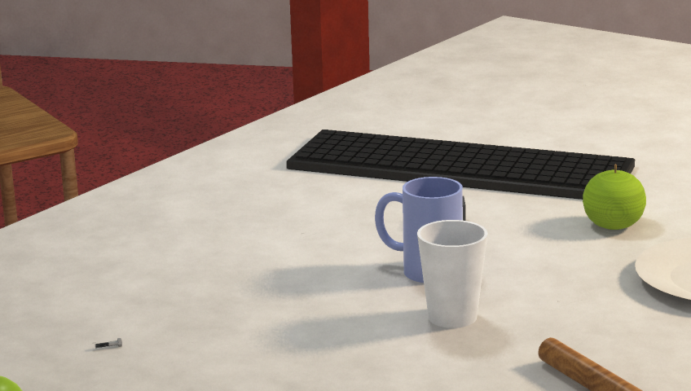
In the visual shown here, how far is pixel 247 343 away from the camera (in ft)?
5.265

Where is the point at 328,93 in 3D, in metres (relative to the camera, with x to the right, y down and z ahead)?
(-0.025, -0.154, 2.382)

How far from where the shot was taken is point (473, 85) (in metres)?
2.397

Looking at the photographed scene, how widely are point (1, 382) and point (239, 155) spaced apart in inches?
30.85

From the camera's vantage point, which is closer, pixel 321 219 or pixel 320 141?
pixel 321 219

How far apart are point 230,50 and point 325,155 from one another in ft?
9.930

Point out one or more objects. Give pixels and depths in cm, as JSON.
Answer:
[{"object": "cup", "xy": [452, 270], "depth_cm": 159.3}]

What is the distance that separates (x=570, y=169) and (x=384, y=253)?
325mm

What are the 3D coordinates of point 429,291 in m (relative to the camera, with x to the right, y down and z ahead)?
(0.086, 0.098, 1.619)

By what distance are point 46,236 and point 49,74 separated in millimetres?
3215

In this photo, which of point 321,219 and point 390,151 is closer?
point 321,219

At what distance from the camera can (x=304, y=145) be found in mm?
2122

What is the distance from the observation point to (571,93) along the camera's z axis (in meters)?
2.350

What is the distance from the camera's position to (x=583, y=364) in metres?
1.490

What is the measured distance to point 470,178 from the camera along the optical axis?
6.530ft

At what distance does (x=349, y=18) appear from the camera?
378.7 cm

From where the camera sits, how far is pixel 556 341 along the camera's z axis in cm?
153.3

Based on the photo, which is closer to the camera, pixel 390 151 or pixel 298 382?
pixel 298 382
